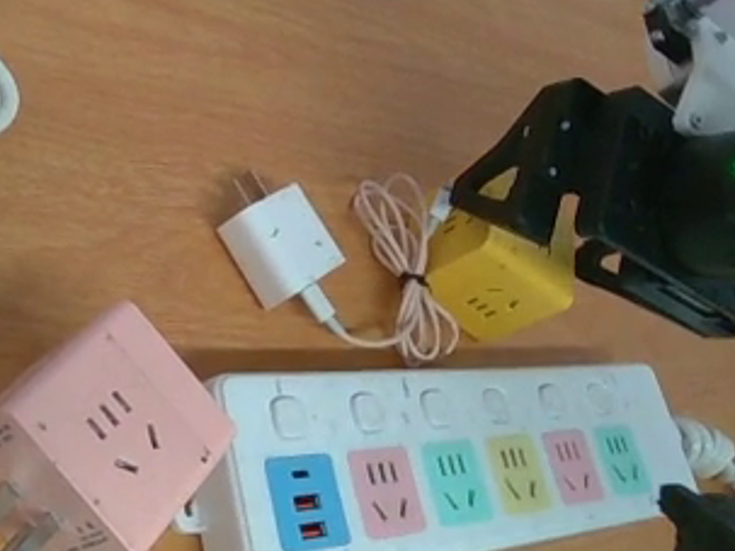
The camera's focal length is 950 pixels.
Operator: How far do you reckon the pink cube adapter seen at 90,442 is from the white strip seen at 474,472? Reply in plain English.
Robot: Around 20.2 cm, point to point.
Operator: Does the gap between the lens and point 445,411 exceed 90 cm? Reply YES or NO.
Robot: NO
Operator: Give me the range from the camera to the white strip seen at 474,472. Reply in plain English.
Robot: The white strip seen at 474,472 sits about 42.5 cm away.
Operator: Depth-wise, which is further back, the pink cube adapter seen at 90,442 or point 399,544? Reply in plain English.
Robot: I'd go with point 399,544.
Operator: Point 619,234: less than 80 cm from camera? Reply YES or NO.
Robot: YES
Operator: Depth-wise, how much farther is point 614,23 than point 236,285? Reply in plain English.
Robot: 39.8 cm more distance.
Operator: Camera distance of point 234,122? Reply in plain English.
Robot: Roughly 44.9 cm from the viewpoint.
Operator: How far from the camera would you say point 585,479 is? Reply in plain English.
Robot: 47.8 cm or so.
